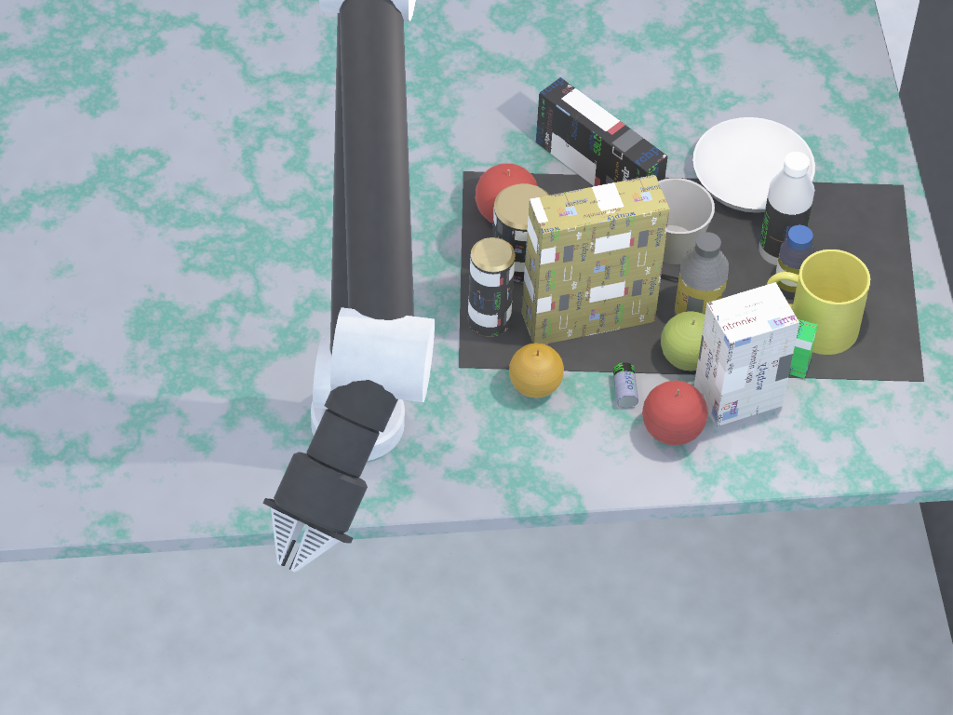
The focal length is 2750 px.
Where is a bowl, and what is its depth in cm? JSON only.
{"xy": [745, 160], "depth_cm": 355.9}
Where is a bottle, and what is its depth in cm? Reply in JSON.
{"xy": [702, 275], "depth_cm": 330.5}
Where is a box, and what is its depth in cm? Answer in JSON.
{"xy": [593, 139], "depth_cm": 346.6}
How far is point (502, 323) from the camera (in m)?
3.358
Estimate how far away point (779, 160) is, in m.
3.556
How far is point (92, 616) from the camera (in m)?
4.072
